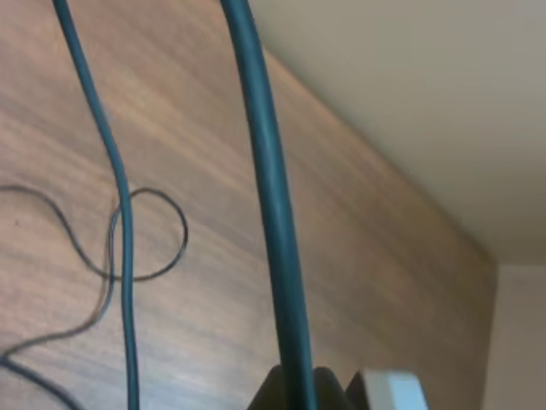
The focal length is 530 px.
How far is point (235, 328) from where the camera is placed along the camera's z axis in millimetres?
558

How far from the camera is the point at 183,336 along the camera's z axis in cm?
51.5

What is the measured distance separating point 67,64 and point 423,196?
578 mm

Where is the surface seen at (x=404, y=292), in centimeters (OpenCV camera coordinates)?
(19.9, 13.2, 78.1)

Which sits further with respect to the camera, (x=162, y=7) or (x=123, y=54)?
(x=162, y=7)

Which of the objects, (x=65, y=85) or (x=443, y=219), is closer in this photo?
(x=65, y=85)

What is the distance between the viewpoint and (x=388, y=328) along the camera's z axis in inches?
29.27

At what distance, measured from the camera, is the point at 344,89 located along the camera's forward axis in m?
0.675

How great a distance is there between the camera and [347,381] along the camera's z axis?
0.673 meters

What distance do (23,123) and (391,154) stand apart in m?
0.507

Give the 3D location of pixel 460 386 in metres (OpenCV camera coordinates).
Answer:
(0.323, 0.311, 0.877)

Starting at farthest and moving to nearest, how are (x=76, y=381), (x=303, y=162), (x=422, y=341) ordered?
(x=422, y=341), (x=303, y=162), (x=76, y=381)

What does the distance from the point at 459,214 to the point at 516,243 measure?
0.443 ft

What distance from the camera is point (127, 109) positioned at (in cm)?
49.5

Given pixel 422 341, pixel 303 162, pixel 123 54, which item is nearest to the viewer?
pixel 123 54

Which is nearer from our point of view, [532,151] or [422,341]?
[532,151]

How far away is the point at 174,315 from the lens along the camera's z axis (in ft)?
1.668

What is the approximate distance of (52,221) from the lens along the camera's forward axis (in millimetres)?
440

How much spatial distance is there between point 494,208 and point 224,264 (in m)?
0.494

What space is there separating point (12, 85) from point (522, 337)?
2.949 ft

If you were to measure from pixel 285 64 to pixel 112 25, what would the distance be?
0.226m

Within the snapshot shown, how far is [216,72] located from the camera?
1.877 ft

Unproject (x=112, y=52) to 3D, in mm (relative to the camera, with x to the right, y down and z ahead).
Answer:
(-146, -139, 491)
